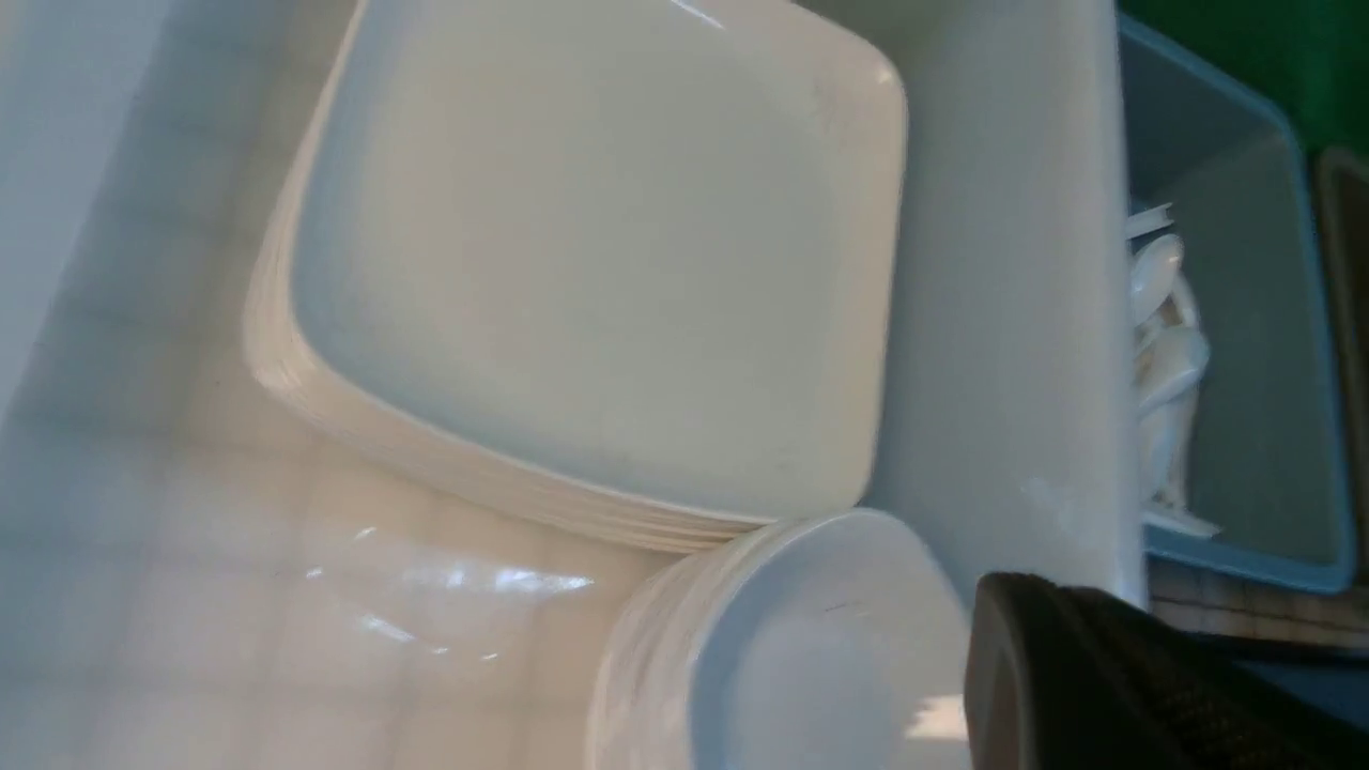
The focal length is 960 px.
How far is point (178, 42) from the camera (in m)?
0.38
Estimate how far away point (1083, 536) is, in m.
0.34
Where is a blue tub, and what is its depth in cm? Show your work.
Pixel: (1261, 373)
Edges: (1227, 76), (1254, 580)
Size in the image = sqrt((1254 - 1227)^2 + (580 - 76)^2) = 505 px
True size ≈ 28.9 cm
Depth = focal length * true size / size in the image = 960 * 28.9 / 505 = 54.9 cm
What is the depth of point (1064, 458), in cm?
35.8
